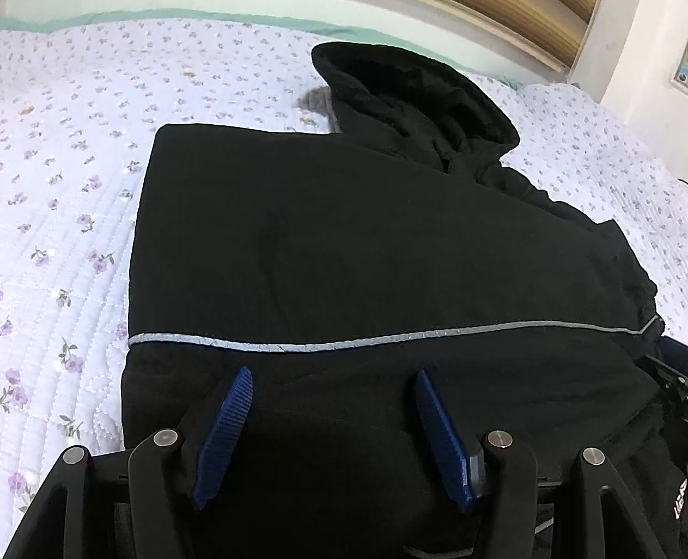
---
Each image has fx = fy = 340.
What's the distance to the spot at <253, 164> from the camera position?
around 17.4 cm
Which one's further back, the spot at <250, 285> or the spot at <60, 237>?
the spot at <60, 237>
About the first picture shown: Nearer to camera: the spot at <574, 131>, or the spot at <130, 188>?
the spot at <130, 188>
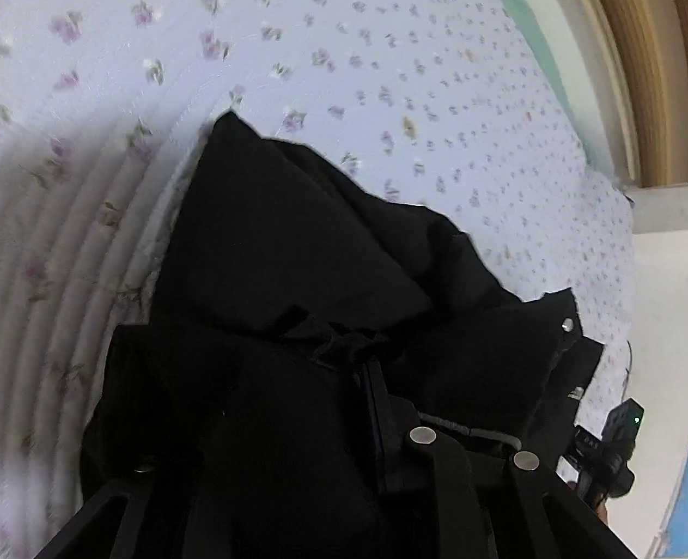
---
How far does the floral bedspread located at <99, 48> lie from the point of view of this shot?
around 9.1 cm
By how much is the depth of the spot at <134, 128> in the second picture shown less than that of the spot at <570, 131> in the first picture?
51.4 cm
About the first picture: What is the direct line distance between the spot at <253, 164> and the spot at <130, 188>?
around 12.9 cm
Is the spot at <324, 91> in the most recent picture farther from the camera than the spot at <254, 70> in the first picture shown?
nope
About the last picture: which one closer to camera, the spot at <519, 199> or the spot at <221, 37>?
the spot at <221, 37>
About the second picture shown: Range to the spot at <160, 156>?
around 12.4 cm
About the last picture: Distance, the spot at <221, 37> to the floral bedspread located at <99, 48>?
around 6.3 cm
